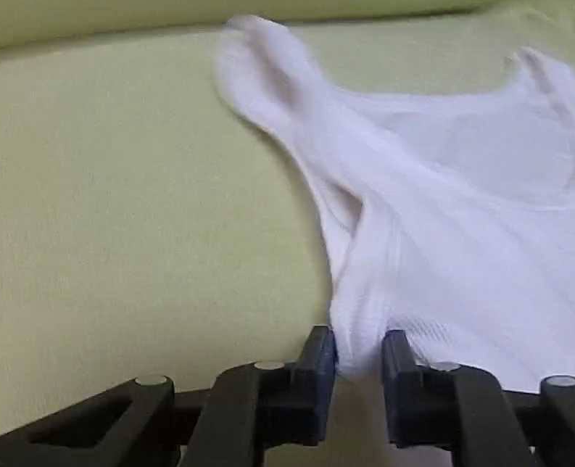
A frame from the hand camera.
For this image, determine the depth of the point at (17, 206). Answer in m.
About 0.266 m.

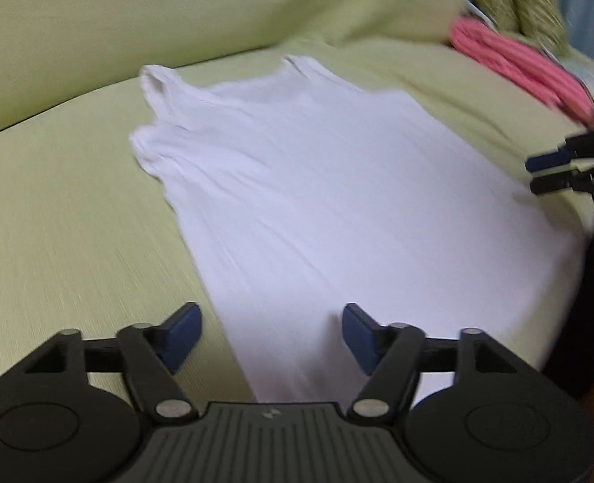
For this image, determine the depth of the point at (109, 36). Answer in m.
About 0.332 m.

